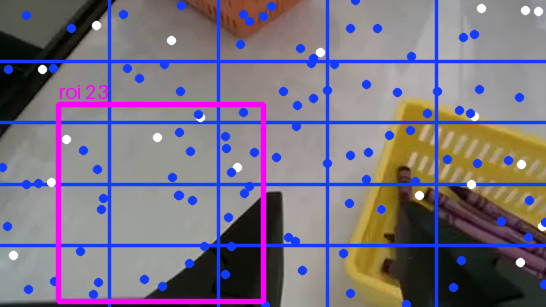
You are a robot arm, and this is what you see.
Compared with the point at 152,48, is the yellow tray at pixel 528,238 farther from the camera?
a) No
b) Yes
a) No
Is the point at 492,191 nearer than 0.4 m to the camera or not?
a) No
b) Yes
b) Yes
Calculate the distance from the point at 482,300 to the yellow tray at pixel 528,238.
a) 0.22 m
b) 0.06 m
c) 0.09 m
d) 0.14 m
a) 0.22 m
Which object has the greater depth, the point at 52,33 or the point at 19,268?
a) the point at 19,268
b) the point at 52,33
b) the point at 52,33
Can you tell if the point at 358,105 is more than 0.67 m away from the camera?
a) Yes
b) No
b) No
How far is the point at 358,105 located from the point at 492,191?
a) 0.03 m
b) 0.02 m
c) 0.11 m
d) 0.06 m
c) 0.11 m
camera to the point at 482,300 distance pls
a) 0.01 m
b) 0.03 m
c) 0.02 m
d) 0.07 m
d) 0.07 m
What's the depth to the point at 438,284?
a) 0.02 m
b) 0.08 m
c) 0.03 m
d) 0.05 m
b) 0.08 m
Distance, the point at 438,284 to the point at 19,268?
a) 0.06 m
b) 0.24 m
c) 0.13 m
b) 0.24 m
